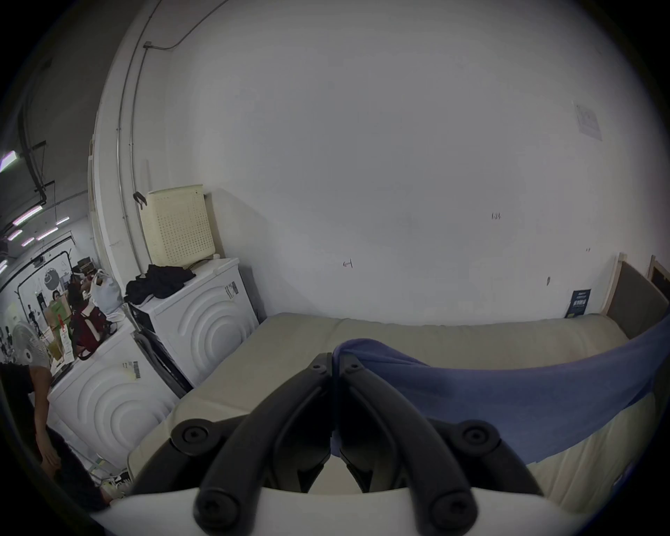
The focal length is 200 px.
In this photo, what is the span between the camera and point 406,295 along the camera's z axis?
2.829 feet

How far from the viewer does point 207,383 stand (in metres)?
0.613

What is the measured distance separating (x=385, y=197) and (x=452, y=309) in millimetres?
581

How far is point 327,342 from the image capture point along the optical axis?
31.86 inches

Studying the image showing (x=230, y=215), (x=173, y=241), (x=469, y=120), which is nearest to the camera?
(x=469, y=120)

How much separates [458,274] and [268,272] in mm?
992

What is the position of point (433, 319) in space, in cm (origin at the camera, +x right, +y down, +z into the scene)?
(46.4, 23.9, 84.9)

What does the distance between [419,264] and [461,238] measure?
0.679ft

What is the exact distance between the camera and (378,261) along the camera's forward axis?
85.2 centimetres

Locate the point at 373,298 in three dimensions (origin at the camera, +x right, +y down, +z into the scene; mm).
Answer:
(182, 145, 934)

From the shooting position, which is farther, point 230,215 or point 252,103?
point 230,215

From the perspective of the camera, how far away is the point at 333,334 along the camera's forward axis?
2.810ft

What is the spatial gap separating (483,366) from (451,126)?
87.2 cm

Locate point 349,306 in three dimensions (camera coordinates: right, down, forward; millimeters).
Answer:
(73, 192, 1003)

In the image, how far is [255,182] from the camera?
924 mm

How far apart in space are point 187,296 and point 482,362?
1.218 metres

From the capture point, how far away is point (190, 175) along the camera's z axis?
1092 mm

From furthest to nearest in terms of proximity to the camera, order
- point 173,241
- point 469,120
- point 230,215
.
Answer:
point 230,215
point 173,241
point 469,120

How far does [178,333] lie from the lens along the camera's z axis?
654 mm

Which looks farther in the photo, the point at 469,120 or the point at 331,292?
the point at 331,292

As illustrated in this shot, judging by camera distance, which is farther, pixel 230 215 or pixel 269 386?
pixel 230 215

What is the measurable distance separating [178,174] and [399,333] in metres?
1.878

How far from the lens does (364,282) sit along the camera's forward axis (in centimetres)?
91.9
